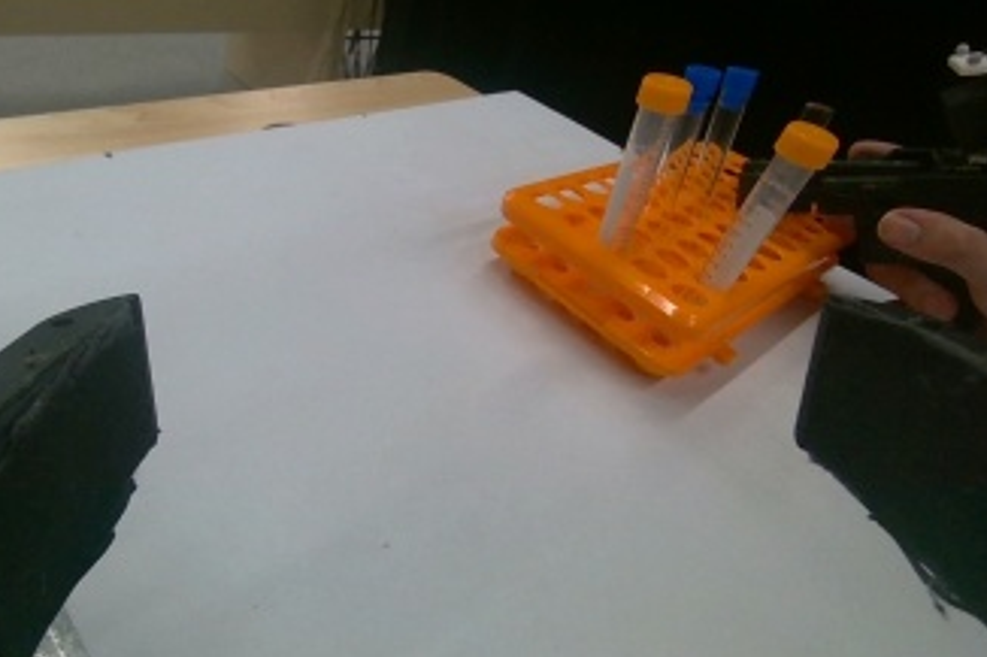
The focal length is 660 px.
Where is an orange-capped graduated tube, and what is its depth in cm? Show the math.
Position in the image: (667, 89)
Edges: (613, 247), (670, 75)
Span in pixels = sqrt((670 - 613)^2 + (247 - 75)^2) = 181 px
Actual span ≈ 8.1 cm
Distance from the camera = focal length * actual span / span in pixels = 660 * 8.1 / 181 = 29.5 cm
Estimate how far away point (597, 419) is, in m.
0.298
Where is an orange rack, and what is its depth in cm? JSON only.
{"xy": [631, 292], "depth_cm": 30.5}
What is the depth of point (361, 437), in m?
0.259
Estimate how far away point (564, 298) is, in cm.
33.9
